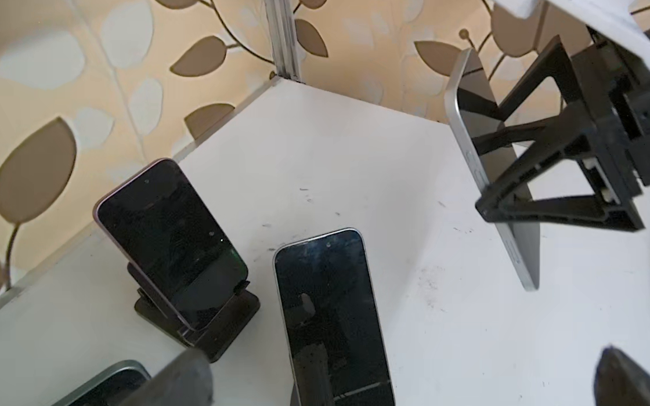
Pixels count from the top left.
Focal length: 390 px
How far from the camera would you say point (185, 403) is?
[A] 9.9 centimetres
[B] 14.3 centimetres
[A] 9.9 centimetres
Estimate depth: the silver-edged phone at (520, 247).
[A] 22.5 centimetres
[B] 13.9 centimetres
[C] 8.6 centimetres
[A] 22.5 centimetres
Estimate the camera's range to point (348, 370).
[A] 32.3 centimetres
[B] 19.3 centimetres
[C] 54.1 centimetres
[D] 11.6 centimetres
[A] 32.3 centimetres
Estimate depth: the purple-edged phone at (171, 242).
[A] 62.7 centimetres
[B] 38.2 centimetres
[B] 38.2 centimetres
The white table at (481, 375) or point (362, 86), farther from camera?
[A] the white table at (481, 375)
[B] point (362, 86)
[B] point (362, 86)
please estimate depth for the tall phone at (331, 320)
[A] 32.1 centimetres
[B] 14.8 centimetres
[A] 32.1 centimetres
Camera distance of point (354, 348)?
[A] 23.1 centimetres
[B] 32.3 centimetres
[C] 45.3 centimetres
[B] 32.3 centimetres
